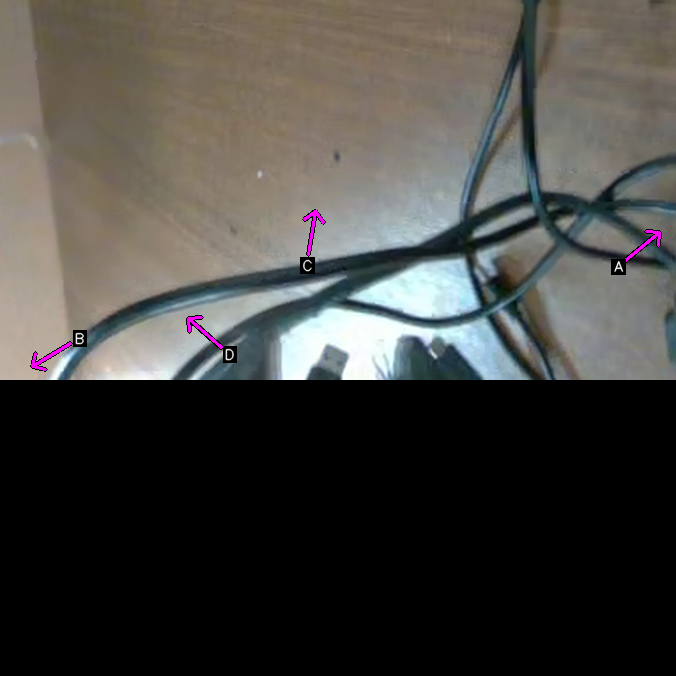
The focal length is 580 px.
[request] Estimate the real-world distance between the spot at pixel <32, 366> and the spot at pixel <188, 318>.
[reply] The straight-line distance between the spot at pixel <32, 366> and the spot at pixel <188, 318> is 0.451m.
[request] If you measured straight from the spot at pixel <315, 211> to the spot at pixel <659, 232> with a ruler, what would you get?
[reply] distance from the spot at pixel <315, 211> to the spot at pixel <659, 232> is roughly 0.195m
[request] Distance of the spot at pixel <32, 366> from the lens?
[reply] The depth at the spot at pixel <32, 366> is 0.833m.
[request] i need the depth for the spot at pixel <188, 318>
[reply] From the viewpoint of this photo, the spot at pixel <188, 318> is 0.525m away.
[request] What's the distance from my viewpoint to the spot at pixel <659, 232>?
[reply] The z-distance from the camera to the spot at pixel <659, 232> is 0.205m.
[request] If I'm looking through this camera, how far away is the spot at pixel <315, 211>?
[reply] In this image, the depth of the spot at pixel <315, 211> is roughly 0.351m.
